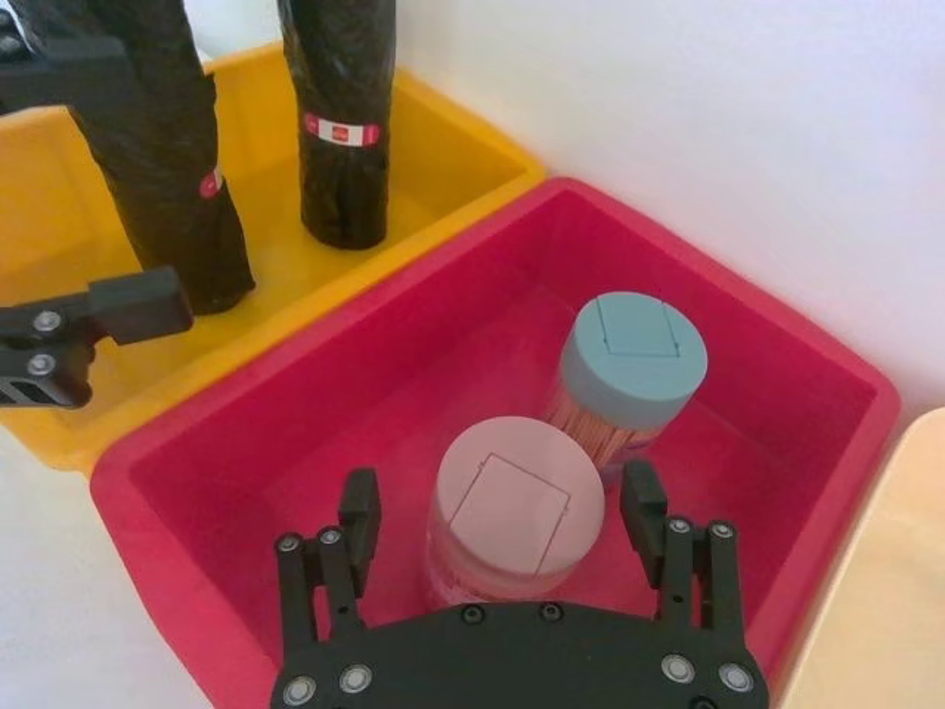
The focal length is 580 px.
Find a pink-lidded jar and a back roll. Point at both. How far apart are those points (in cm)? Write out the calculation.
Pink-lidded jar: pixel (513, 504), depth ≈ 16.0 cm
Back roll: pixel (341, 132), depth ≈ 26.4 cm
Difference across the image ≈ 16.0 cm
Depth difference = 26.4 - 16.0 = 10.4 cm
Straight-line distance = sqrt(difference across the image^2 + depth difference^2) = sqrt(16.0^2 + 10.4^2) = 19.1 cm
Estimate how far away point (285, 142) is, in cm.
34.7
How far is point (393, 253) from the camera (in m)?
0.23
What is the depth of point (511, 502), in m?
0.16
